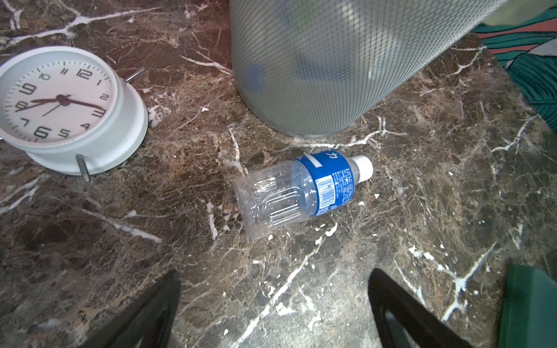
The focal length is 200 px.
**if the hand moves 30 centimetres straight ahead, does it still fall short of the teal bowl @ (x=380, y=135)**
I can't see the teal bowl here.

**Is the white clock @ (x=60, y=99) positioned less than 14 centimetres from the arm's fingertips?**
no

